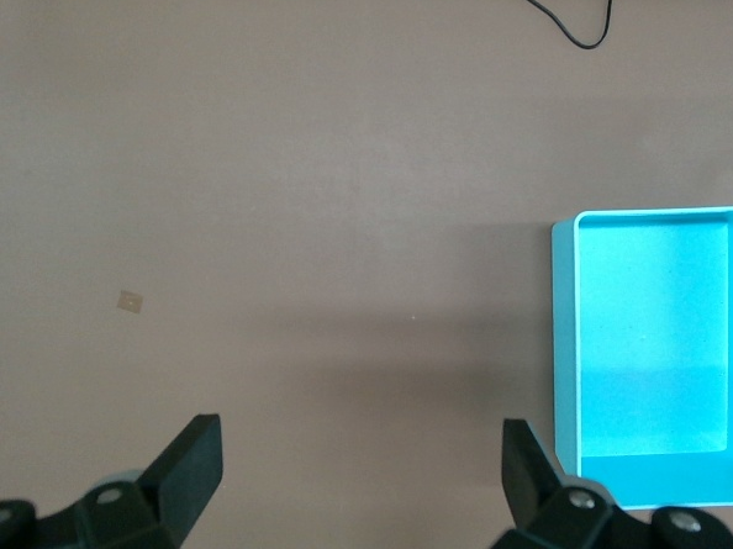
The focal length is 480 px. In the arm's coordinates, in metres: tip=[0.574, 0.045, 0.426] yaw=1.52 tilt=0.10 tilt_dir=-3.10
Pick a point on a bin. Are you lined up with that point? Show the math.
Bin: at (564, 339)
Where the gripper would land: (389, 296)
Gap right in the picture ≈ 0.202 m
Gap up in the picture ≈ -0.048 m
Picture right, in the arm's axes = (cos(yaw), sin(yaw)) = (cos(1.52), sin(1.52)) = (0.051, 0.999)
Picture up, in the arm's axes = (-sin(yaw), cos(yaw)) = (-0.999, 0.051)
Move = gap right * picture right + gap up * picture up = 0.202 * (0.051, 0.999) + (-0.048) * (-0.999, 0.051) = (0.058, 0.199) m
Goal = tip + move = (0.574, 0.045) + (0.058, 0.199) = (0.632, 0.244) m
Length of the move = sqrt(0.058^2 + 0.199^2) = 0.207 m
Lined up (within 0.02 m)? 0.207 >= 0.02, so no
